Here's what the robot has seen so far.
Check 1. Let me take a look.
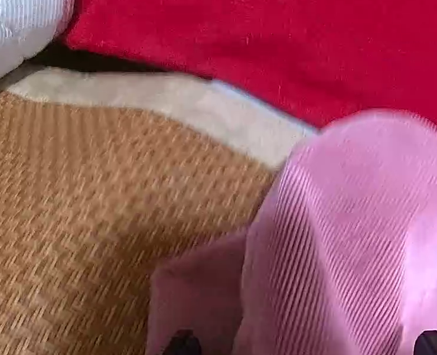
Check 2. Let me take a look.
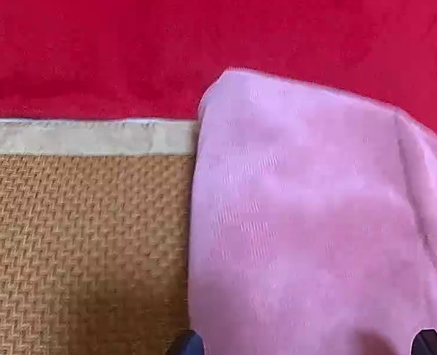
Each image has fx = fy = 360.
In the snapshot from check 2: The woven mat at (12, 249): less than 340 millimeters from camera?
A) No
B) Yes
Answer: B
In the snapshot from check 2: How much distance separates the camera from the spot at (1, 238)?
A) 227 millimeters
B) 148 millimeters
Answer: A
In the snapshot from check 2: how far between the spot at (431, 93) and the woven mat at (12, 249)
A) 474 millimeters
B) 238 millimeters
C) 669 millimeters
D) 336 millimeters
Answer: A
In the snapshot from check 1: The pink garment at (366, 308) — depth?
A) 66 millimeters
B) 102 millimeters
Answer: B
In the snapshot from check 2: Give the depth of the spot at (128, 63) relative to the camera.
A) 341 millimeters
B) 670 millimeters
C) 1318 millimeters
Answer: A
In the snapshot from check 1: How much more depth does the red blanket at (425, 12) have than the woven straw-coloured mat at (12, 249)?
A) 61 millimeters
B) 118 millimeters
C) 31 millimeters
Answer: B
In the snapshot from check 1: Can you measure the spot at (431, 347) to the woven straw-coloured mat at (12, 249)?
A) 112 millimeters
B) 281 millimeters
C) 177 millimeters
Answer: C
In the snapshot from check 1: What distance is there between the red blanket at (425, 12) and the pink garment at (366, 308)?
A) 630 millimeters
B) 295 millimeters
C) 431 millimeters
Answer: B
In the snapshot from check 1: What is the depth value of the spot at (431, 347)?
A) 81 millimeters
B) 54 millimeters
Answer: A
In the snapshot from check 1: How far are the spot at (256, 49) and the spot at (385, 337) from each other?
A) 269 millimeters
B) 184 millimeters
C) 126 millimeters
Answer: A
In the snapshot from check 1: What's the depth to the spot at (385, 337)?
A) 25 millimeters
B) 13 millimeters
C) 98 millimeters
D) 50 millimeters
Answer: C
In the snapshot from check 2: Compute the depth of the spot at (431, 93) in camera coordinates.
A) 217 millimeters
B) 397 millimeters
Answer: B
